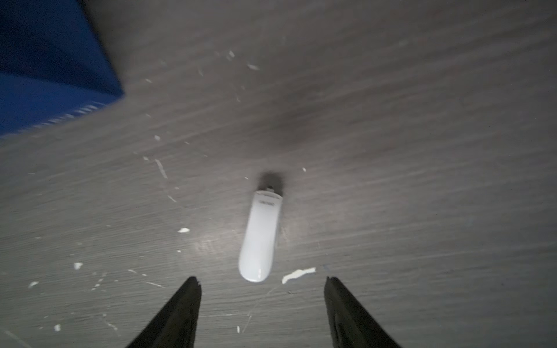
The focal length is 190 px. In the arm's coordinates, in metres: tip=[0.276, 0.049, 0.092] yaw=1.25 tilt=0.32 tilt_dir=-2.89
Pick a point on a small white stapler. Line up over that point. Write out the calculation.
Small white stapler: at (260, 237)
Where the gripper would land: (285, 221)
Error right in the picture ≈ -0.014 m
Error up in the picture ≈ 0.001 m
Picture right, in the arm's axes = (cos(yaw), sin(yaw)) = (cos(1.25), sin(1.25)) = (0.315, 0.949)
Picture up, in the arm's axes = (-sin(yaw), cos(yaw)) = (-0.949, 0.315)
Move = error right × picture right + error up × picture up = -0.014 × (0.315, 0.949) + 0.001 × (-0.949, 0.315) = (-0.005, -0.013) m
Goal = tip + move = (0.276, 0.049) + (-0.005, -0.013) = (0.271, 0.036) m
Distance to move = √((-0.005)² + (-0.013)²) = 0.014 m
Lined up before the move (within 0.02 m)? 0.014 < 0.02, so yes
